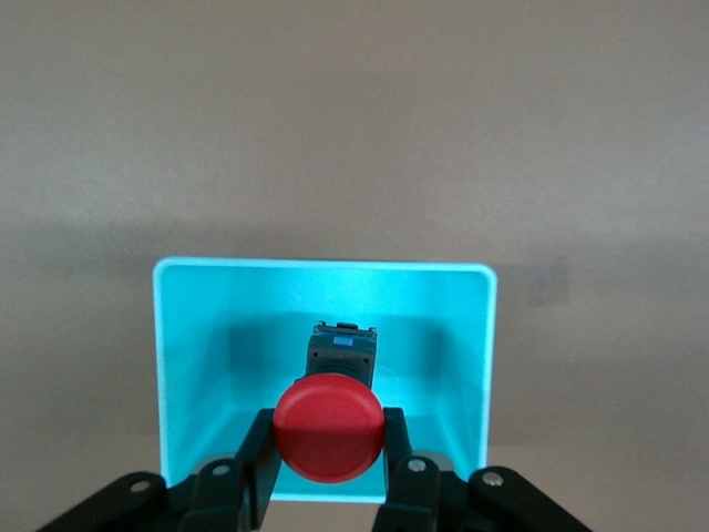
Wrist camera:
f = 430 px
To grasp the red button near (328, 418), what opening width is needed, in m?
roughly 0.038 m
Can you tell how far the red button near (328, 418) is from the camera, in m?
It's 0.149 m away.
